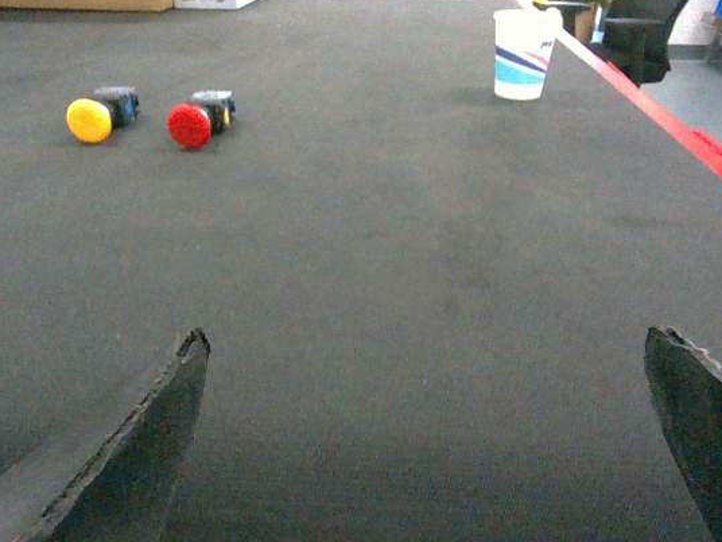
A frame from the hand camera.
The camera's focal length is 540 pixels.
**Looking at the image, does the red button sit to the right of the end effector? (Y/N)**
N.

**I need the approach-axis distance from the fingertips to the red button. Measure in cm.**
39.1cm.

